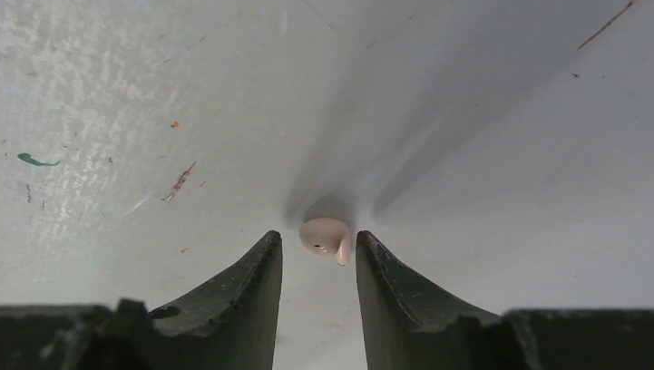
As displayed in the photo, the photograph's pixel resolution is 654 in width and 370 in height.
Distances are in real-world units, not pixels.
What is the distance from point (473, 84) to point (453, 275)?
102 millimetres

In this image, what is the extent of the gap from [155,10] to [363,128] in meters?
0.067

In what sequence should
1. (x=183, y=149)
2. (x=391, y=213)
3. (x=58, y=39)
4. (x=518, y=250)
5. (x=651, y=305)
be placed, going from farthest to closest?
(x=651, y=305)
(x=518, y=250)
(x=391, y=213)
(x=183, y=149)
(x=58, y=39)

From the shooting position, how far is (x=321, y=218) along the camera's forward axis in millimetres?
153

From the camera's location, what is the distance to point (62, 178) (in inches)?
5.27

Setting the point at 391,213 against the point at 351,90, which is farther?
the point at 391,213

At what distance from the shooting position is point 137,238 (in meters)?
0.158

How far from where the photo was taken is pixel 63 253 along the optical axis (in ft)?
0.536

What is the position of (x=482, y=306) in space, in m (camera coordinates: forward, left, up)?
(0.209, -0.083, -0.065)

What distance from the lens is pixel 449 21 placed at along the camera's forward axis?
10.3 centimetres

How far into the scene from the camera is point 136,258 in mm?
168

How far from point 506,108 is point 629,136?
0.048 metres

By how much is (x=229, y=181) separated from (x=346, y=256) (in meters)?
0.056

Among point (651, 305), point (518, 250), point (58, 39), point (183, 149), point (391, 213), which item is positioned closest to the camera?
point (58, 39)

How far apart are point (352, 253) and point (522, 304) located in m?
0.106

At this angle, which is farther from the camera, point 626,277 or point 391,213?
point 626,277

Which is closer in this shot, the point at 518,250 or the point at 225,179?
the point at 225,179

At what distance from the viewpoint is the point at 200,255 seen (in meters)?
0.168

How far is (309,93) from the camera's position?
0.378 feet

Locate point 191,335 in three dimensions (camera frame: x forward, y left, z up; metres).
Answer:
(0.050, 0.018, -0.019)

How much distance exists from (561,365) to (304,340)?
0.216 m

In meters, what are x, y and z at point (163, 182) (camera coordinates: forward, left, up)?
(0.137, 0.058, 0.001)

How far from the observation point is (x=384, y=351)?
0.085 metres
